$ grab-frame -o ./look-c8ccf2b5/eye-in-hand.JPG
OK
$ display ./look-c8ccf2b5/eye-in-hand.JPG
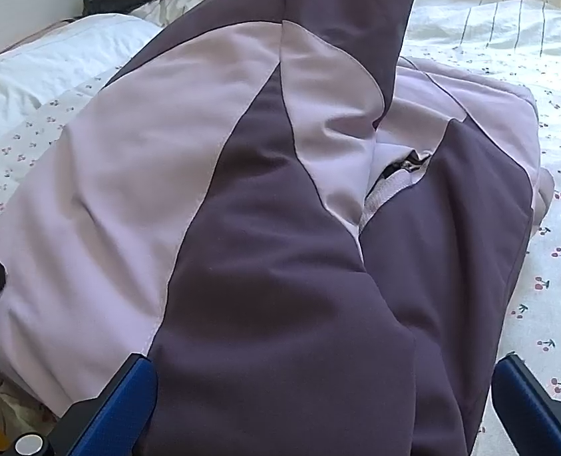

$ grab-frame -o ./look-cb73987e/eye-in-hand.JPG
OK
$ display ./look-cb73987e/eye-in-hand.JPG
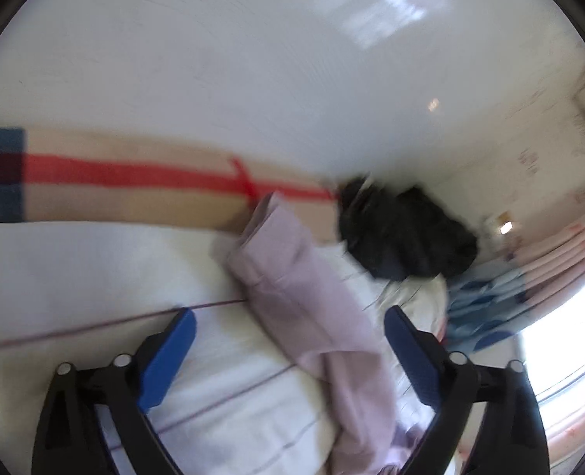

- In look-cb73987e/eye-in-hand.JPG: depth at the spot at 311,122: 11.2 inches
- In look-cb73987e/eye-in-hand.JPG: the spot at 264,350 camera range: 6.1 inches
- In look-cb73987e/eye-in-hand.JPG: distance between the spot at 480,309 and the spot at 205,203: 41.4 inches
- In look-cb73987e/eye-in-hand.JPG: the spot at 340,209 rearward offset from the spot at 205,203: 11.1 inches
